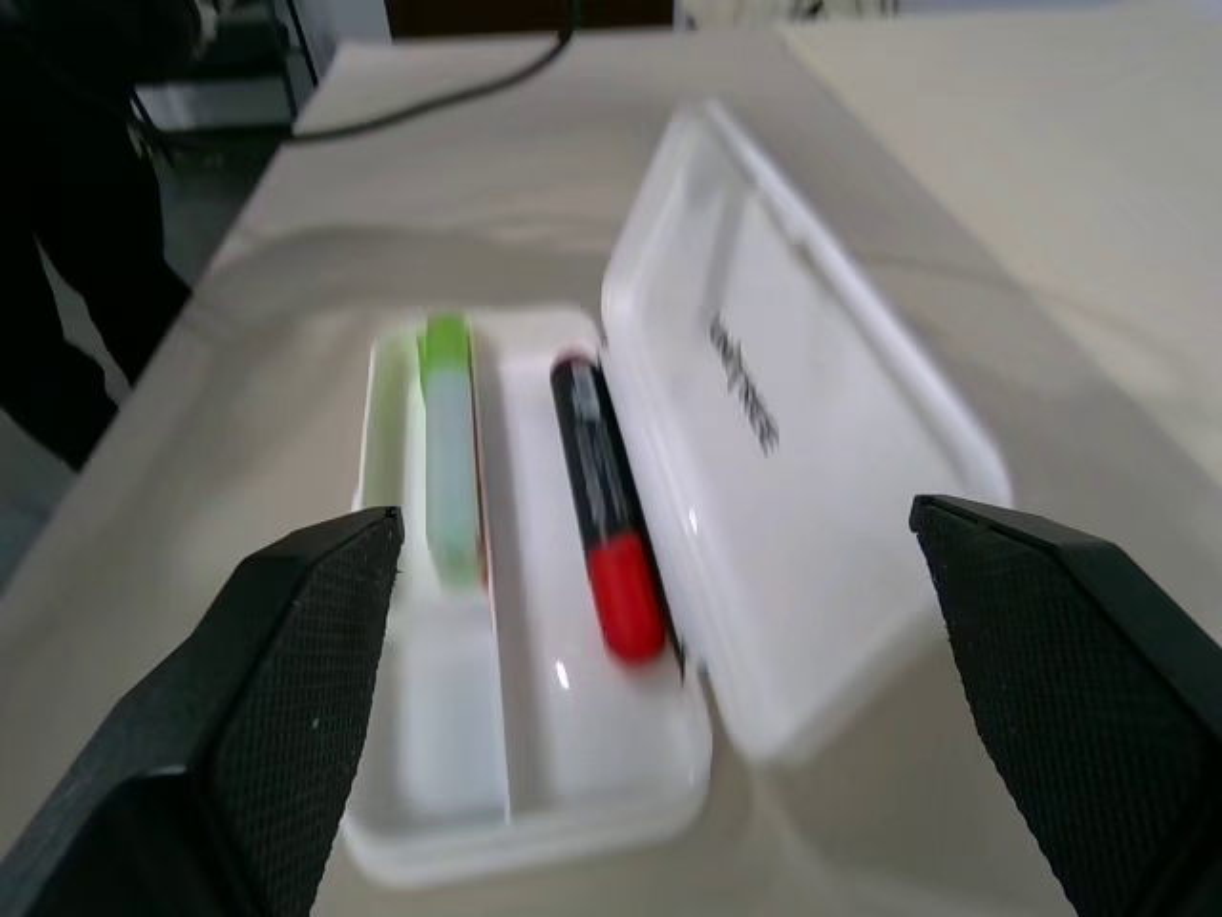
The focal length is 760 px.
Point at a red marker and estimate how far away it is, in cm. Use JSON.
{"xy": [617, 564], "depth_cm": 21.3}
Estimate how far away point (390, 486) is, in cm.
24.8
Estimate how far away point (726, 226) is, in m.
0.220
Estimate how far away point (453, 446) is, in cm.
25.2
